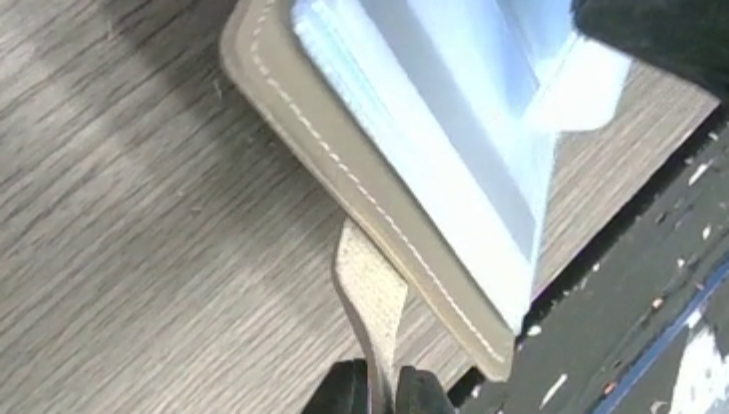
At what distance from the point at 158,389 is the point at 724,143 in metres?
0.221

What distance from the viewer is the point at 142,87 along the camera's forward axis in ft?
0.531

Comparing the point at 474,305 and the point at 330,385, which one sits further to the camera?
the point at 474,305

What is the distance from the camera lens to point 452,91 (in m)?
0.173

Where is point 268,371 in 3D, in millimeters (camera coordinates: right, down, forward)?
(-22, 39, 201)

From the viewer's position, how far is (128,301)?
0.172m

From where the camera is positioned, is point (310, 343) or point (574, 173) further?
point (574, 173)

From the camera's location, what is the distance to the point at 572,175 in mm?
254

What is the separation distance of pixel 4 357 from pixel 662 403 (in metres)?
0.256

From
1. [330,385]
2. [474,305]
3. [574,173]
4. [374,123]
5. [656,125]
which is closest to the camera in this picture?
[330,385]

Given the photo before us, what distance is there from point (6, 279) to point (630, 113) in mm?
186

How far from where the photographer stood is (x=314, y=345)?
208 millimetres

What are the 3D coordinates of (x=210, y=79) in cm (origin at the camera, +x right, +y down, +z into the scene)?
(-3.0, -2.4, 17.0)

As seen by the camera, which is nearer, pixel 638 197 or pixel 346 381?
pixel 346 381

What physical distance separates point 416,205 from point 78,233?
0.063 meters

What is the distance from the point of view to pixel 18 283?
15.7cm

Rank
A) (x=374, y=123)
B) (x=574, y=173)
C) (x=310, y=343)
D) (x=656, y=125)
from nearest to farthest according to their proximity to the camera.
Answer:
(x=374, y=123) < (x=310, y=343) < (x=574, y=173) < (x=656, y=125)

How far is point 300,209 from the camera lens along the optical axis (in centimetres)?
19.3

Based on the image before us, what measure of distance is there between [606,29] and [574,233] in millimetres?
105

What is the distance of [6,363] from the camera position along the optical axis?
0.160m

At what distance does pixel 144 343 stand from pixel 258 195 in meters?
0.039

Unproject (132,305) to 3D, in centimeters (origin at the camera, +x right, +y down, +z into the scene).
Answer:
(-4.6, 2.0, 17.3)

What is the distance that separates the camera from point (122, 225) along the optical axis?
167 mm
